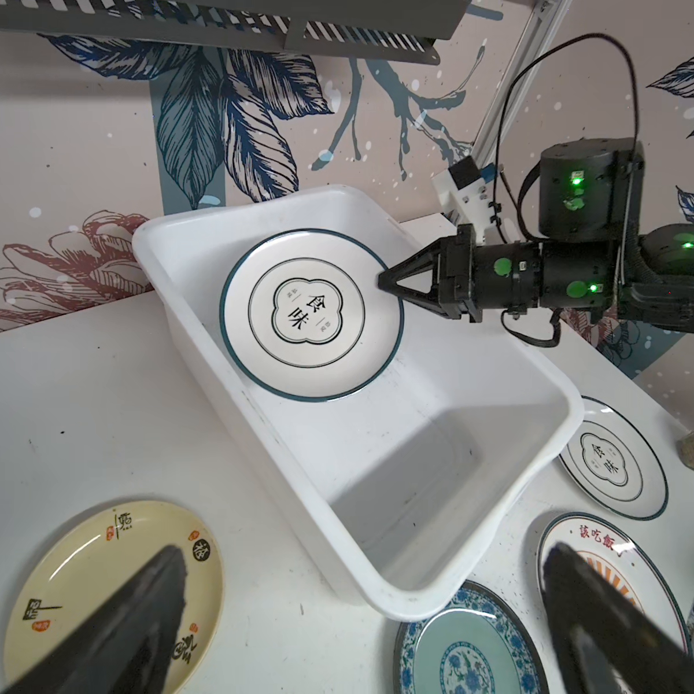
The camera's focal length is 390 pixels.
Lateral shift needed to align the end effector with the pale yellow plate seen at (113, 543)?
1: 218 millimetres to the right
2: 218 millimetres to the left
2
whats the distance to the plastic bin seen at (394, 471) from the gripper fingers
1: 1548 millimetres
2: 388 millimetres
3: 3091 millimetres
4: 775 millimetres
2
how far till the fingertips are even with the pale yellow plate seen at (113, 543)
1: 115 millimetres
2: 174 millimetres
3: 75 millimetres
2
